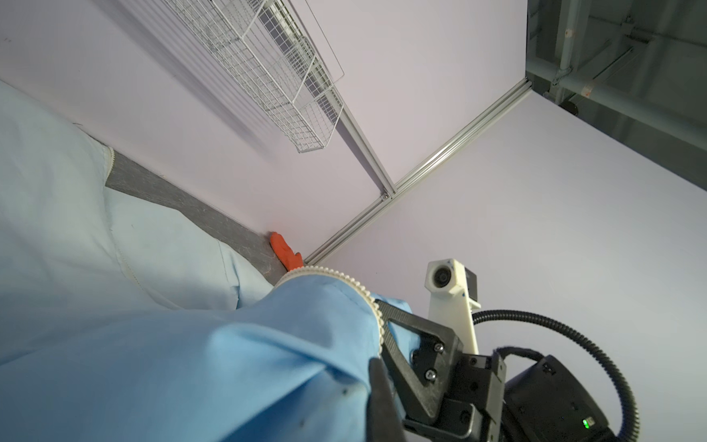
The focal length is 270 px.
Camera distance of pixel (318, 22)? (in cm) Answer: 53
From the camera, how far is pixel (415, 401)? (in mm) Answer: 175
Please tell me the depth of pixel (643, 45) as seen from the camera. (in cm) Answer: 232
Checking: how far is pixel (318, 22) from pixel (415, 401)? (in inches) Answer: 24
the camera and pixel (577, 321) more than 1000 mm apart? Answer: no
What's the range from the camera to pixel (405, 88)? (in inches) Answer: 28
